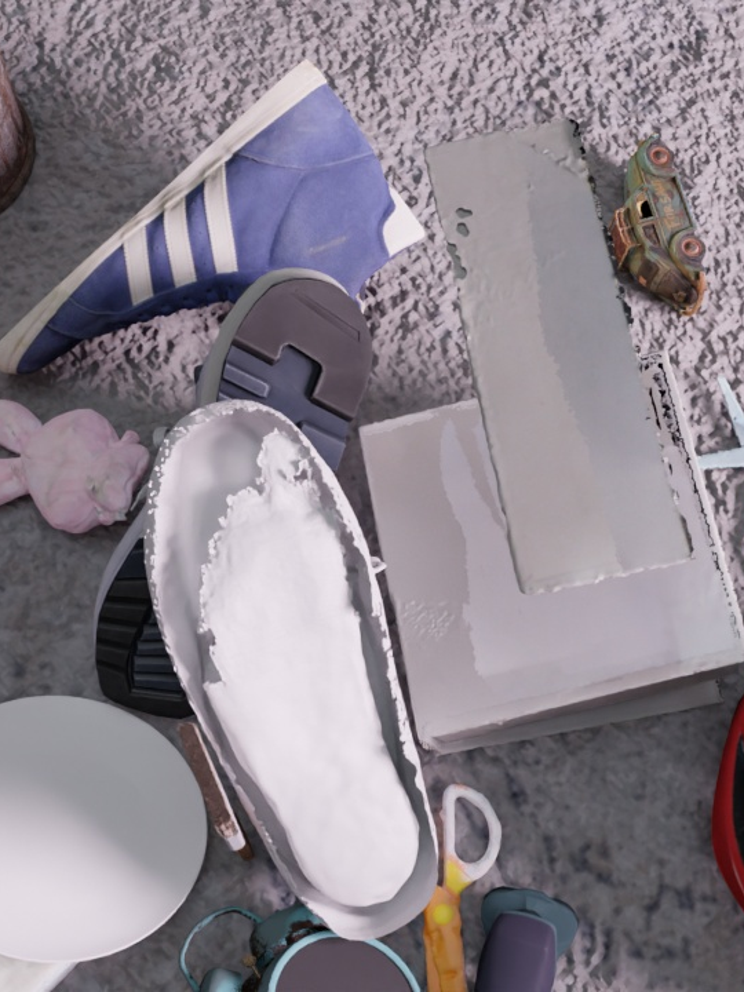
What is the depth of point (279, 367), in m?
0.59
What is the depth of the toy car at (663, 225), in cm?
74.6
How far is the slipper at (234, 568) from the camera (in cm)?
56.4
